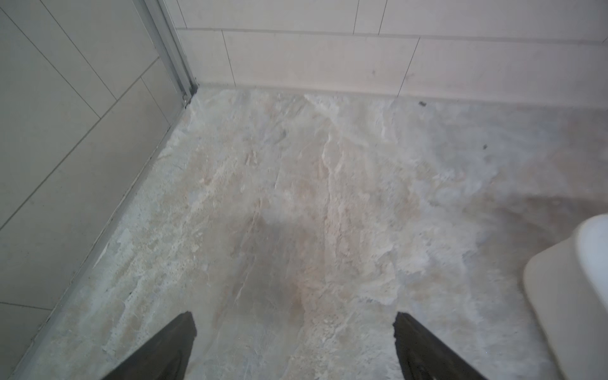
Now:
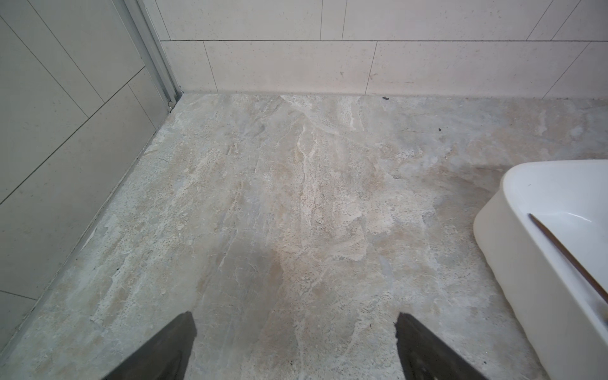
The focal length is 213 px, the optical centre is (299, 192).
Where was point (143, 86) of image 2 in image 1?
[157, 80]
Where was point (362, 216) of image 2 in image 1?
[393, 250]
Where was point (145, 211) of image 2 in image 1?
[158, 226]
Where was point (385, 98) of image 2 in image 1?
[422, 103]
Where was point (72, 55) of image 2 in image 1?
[81, 50]
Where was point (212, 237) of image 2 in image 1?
[229, 264]
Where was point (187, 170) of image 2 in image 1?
[203, 181]
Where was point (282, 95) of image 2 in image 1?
[306, 94]
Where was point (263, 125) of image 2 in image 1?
[285, 131]
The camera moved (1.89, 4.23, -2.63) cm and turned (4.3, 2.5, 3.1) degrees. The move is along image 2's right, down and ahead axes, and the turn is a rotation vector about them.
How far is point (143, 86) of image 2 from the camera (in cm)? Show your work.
Same point in image 1: (157, 80)
Lens distortion: small, but non-square pixels can throw off triangulation
Estimated depth ≈ 36.9 cm
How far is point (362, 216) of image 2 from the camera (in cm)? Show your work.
Same point in image 1: (393, 250)
Lens distortion: small
Corrected for the turn = (393, 250) rotated by (-4.3, -2.5, -3.1) degrees = (387, 261)
Shift in y = 261 − 216 = 45 px
Pixels from centre = 261 − 192 = 69 px
Depth = (focal length × move down − pixels from centre × move ahead) / shift = (213 × 4.23 − 69 × (-2.63)) / 45 = (900.99 − (-181.47)) / 45 = 1082.46 / 45 = 24.1 cm
